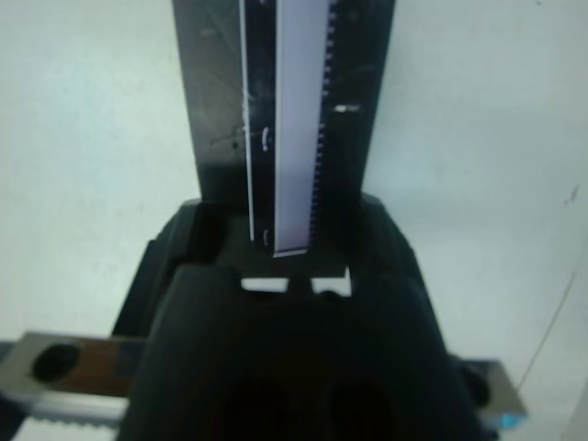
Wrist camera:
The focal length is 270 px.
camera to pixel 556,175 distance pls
13.8 cm.
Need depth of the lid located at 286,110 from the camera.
7.6 cm.
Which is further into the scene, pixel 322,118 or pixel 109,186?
Pixel 109,186.
